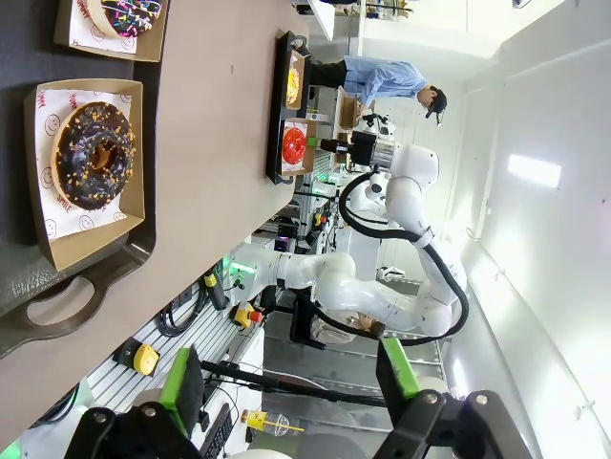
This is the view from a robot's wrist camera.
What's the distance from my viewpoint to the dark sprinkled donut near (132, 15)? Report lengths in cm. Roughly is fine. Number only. 23
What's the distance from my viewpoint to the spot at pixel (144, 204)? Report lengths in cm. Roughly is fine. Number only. 34
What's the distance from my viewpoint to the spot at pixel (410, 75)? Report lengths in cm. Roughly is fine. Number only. 221
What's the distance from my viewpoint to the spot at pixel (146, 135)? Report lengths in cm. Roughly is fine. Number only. 34
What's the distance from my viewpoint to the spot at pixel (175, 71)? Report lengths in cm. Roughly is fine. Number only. 40
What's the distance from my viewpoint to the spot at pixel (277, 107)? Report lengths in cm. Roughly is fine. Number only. 79
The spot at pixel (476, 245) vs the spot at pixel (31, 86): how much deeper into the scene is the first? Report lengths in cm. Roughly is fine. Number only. 370
